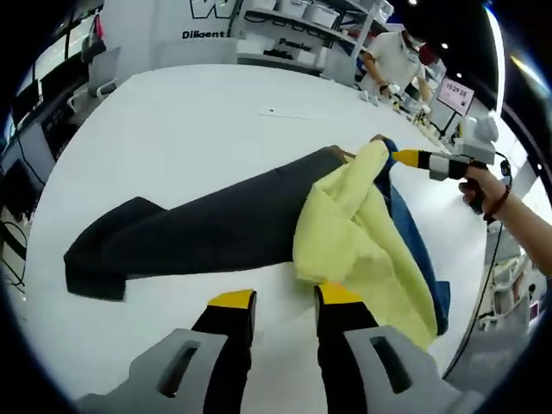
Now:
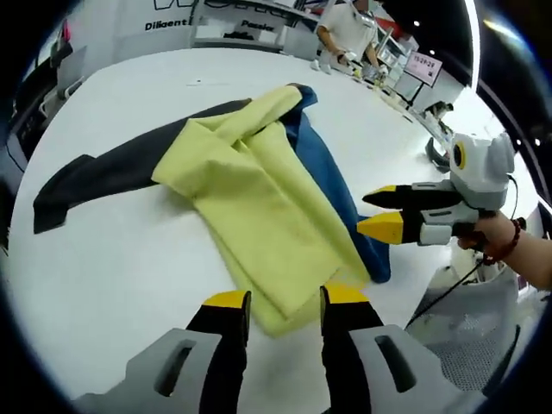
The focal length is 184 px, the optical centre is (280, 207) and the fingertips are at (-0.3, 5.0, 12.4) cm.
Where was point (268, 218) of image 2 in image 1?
[386, 300]
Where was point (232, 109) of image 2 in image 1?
[333, 166]
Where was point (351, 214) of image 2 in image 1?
[433, 283]
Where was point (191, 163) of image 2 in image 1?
[338, 258]
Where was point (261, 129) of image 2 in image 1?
[366, 197]
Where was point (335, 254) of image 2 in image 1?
[420, 318]
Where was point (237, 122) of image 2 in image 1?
[354, 193]
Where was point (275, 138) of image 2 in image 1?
[380, 208]
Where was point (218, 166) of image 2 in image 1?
[362, 259]
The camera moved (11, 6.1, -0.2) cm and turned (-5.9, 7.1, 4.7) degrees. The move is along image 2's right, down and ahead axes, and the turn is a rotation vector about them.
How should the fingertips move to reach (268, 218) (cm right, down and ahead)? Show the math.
In image 1: (386, 300)
Lens distortion: too large to triangulate
Estimated depth ≈ 17.4 cm
Right of the camera = (x − centre x) × depth / focal length = (268 − 280) × 17.4 / 184 = -1.1 cm
Down from the camera = (y − centre y) × depth / focal length = (218 − 207) × 17.4 / 184 = 1.0 cm
From the fingertips = (right, down, depth) − fingertips = (-1.1, 1.0, 17.4) − (-0.3, 5.0, 12.4) = (-0.8, -4.0, 5.0) cm
Between the fingers? no
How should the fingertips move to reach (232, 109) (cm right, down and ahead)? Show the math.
In image 1: (333, 166)
Lens distortion: too large to triangulate
Estimated depth ≈ 26.5 cm
Right of the camera ≈ -7.9 cm
Down from the camera ≈ -16.2 cm
From the fingertips = (right, down, depth) − fingertips = (-7.9, -16.2, 26.5) − (-0.3, 5.0, 12.4) = (-7.6, -21.2, 14.1) cm
Between the fingers? no
